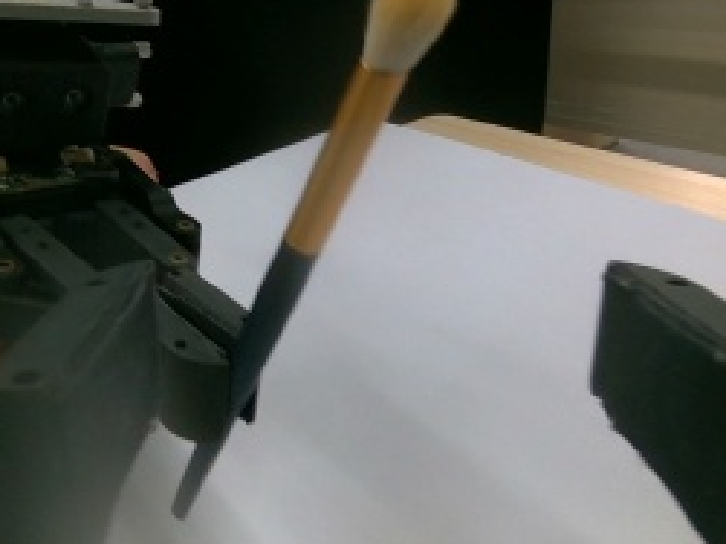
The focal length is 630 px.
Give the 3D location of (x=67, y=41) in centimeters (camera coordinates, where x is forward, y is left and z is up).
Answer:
(18.8, 9.2, 7.2)

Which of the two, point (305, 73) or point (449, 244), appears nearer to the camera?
point (449, 244)

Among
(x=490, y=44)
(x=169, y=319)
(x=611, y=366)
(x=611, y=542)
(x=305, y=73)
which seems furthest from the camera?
(x=490, y=44)

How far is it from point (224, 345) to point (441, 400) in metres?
0.163

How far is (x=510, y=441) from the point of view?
26.0cm

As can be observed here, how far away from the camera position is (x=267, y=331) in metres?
0.122

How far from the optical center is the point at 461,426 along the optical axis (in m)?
0.270

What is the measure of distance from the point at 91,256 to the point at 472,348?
0.189 metres

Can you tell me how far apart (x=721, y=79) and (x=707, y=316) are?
1593 millimetres

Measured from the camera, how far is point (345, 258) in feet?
1.338

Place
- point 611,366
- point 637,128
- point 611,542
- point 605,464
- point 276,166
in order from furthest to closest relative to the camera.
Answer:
point 637,128 > point 276,166 > point 605,464 > point 611,542 > point 611,366

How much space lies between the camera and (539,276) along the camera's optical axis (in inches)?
14.34

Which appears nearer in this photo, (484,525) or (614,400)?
(614,400)

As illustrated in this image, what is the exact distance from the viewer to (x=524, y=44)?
132.3 cm

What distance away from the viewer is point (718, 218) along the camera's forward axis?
0.394 metres

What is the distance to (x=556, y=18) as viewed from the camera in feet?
5.491

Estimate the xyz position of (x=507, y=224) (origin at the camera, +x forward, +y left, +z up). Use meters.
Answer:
(0.420, -0.094, 0.032)

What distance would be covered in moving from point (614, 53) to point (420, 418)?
61.88 inches

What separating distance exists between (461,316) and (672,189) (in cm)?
23.9

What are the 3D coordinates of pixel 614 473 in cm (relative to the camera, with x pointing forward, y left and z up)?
(24.2, -9.3, -7.5)

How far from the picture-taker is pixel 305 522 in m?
0.237

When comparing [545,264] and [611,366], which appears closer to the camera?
[611,366]

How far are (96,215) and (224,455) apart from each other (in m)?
0.127
